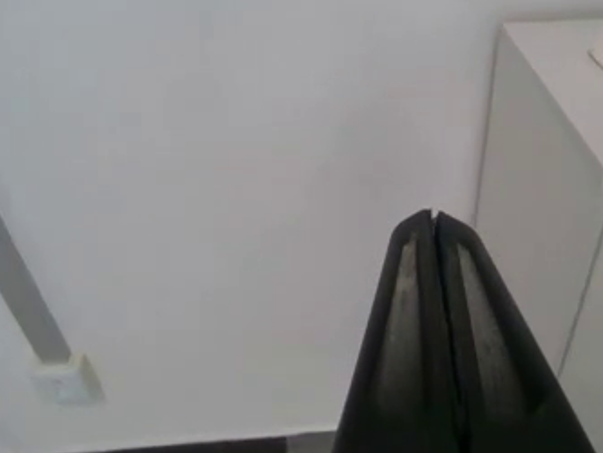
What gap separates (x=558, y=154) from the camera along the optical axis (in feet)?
1.275

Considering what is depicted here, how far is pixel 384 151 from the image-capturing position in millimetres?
596

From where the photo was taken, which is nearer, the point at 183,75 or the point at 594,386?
the point at 594,386

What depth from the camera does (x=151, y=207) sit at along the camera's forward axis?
2.083 feet

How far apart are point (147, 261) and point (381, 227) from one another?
0.259 meters

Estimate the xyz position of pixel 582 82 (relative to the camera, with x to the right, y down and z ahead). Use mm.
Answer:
(199, -103, 404)

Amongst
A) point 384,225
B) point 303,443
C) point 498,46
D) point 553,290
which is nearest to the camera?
point 553,290

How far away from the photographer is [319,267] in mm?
683

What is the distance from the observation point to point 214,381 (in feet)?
2.613

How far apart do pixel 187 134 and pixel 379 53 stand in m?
0.197

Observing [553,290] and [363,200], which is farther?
[363,200]

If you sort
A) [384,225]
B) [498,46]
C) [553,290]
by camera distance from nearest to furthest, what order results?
[553,290], [498,46], [384,225]

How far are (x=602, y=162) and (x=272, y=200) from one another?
37.0cm

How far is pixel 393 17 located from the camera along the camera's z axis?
52.3cm

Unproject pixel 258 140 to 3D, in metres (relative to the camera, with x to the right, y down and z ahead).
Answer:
(-0.041, -0.082, 0.591)

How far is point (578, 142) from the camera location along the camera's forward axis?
354 millimetres

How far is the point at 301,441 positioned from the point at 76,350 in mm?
342

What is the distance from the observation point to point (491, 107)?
0.562m

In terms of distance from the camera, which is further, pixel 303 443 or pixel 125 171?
pixel 303 443

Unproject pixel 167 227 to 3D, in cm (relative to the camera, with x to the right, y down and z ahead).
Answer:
(-14.0, 0.2, 65.0)

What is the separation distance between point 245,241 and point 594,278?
397 millimetres

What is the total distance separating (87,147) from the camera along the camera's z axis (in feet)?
1.956

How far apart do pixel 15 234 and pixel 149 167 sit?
0.168 m
